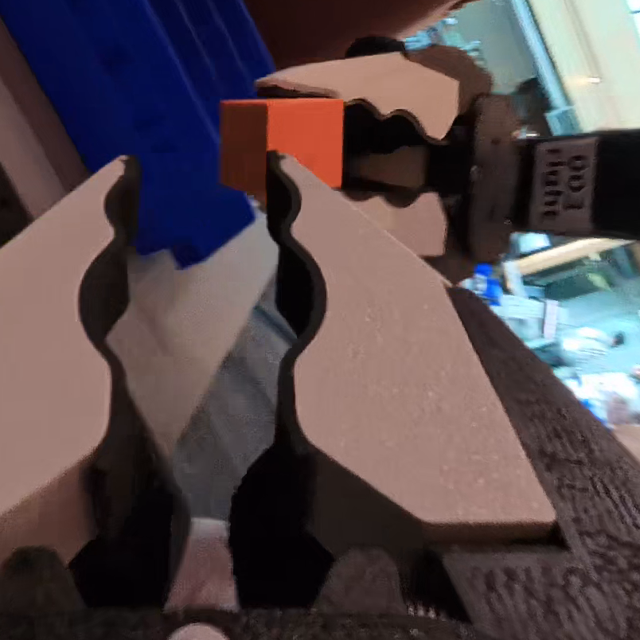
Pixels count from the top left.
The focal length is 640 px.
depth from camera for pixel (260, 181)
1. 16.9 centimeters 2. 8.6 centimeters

1.

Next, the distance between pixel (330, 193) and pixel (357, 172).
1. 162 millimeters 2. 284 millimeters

1.

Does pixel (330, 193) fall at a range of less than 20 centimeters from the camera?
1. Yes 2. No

1.

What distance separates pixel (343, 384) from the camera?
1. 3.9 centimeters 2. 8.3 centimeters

2.

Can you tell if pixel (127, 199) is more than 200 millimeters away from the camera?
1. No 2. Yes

1.

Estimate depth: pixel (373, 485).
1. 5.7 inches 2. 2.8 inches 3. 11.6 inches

2.

